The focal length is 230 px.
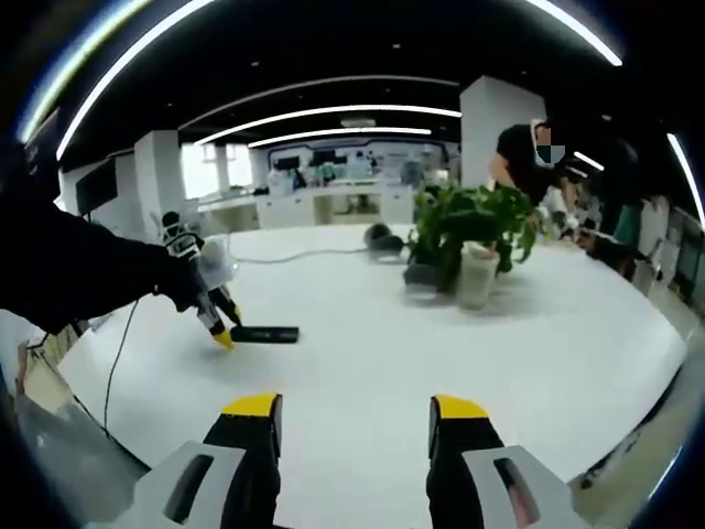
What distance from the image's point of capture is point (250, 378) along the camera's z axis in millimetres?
336

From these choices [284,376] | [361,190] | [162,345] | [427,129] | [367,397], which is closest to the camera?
[367,397]

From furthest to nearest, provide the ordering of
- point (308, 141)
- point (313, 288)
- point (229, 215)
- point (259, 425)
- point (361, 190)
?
point (308, 141) → point (229, 215) → point (361, 190) → point (313, 288) → point (259, 425)

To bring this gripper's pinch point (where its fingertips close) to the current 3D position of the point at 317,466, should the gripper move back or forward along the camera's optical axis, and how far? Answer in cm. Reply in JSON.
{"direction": "forward", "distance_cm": 8.6}

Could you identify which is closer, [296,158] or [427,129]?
[427,129]

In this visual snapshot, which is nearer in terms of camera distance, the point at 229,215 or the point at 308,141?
the point at 229,215

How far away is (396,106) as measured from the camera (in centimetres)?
321.6

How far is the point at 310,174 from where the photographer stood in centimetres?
388.1

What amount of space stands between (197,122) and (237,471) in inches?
194.51

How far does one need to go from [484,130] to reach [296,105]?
3210 mm

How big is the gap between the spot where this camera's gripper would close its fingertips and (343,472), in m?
0.181

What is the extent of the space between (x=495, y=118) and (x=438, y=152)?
2084 mm

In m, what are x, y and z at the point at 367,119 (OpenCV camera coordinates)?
(0.278, -3.330, 3.814)

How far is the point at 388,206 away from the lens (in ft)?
8.243

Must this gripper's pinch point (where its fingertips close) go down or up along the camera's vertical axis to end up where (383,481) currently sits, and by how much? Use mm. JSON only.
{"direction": "down", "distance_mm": 166}

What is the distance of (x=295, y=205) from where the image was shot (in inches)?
99.29

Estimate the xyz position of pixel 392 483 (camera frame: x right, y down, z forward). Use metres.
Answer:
(0.044, 0.224, 0.191)

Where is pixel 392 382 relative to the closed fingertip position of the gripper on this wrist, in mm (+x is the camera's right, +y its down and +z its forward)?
(48, 92, 200)

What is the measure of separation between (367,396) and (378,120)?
4.934 metres

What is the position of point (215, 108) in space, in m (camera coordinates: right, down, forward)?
(-2.281, -2.929, 2.501)

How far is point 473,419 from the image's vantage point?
7.7 centimetres

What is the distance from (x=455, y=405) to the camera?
0.291 ft

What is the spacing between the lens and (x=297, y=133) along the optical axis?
13.371 feet

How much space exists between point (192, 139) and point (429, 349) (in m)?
4.947

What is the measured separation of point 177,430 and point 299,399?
0.684 ft

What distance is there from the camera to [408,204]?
2.444 m
